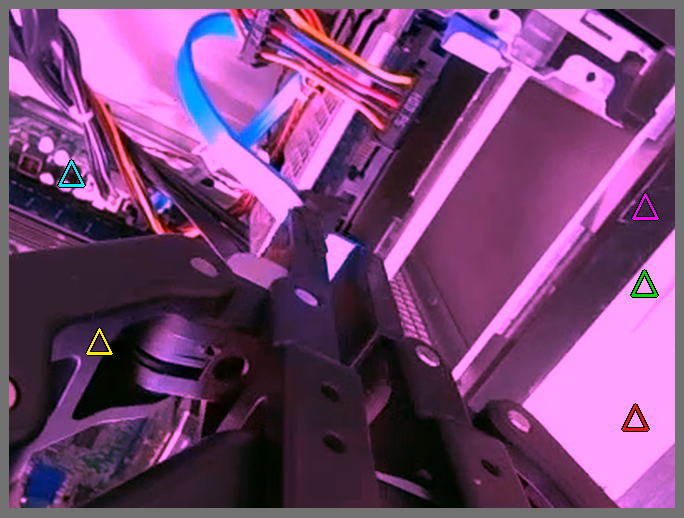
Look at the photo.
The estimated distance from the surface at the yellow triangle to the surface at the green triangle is 40.8 cm.
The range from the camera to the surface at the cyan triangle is 33.6 cm.
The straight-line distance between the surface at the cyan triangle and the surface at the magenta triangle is 26.6 cm.
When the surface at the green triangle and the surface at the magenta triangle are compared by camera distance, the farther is the surface at the green triangle.
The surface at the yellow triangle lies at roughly 8.8 cm from the camera.
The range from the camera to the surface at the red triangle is 48.1 cm.
